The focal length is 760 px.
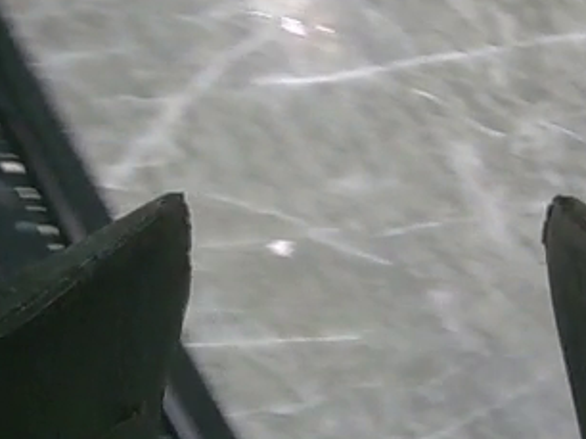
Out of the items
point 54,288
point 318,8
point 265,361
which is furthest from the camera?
point 265,361

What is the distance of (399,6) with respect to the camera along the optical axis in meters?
0.33

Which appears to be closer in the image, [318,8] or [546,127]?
[546,127]

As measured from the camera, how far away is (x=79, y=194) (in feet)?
1.36

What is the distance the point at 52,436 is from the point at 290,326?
0.29 m

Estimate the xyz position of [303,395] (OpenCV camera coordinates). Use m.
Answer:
(0.007, 0.086, 0.392)

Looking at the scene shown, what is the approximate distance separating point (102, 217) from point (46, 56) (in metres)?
0.09

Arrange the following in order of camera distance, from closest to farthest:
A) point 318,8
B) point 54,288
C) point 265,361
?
point 54,288 → point 318,8 → point 265,361

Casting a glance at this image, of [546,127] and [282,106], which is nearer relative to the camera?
[546,127]

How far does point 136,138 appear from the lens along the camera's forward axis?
1.292 feet

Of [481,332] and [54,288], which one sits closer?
[54,288]

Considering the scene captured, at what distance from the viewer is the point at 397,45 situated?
1.105 feet

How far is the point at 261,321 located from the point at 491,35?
180 mm

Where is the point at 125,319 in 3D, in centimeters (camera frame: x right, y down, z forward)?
(-2.5, 1.4, 12.1)

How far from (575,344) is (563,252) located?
0.054ft

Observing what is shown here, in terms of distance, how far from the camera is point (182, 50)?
375mm

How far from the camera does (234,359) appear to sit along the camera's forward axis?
401 millimetres

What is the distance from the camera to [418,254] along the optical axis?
0.35 m

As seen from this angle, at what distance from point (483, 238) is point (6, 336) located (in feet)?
0.92

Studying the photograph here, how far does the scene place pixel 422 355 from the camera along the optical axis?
0.37 meters

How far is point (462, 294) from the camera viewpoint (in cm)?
35.2

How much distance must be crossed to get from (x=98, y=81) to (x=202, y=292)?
0.392 ft

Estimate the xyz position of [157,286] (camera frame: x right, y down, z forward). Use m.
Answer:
(-0.023, 0.011, 0.136)
